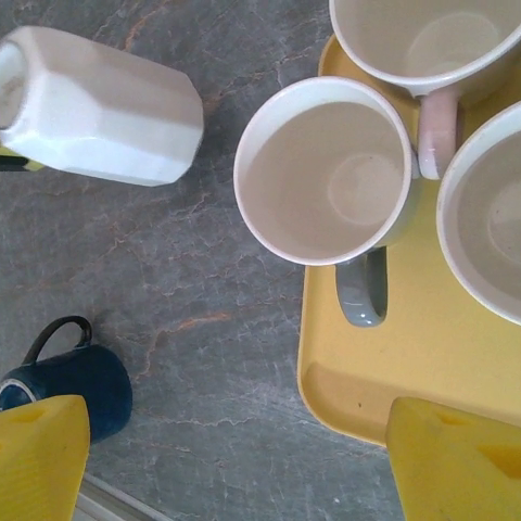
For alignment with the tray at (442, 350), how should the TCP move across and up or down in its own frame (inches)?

right by 4.8in / down by 3.5in

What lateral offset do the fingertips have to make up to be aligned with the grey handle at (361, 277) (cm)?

right by 5.6cm

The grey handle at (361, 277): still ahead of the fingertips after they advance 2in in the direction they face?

yes

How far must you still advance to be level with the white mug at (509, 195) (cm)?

15.0cm

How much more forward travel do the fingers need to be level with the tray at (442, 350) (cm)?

13.5cm

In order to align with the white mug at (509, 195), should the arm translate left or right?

right

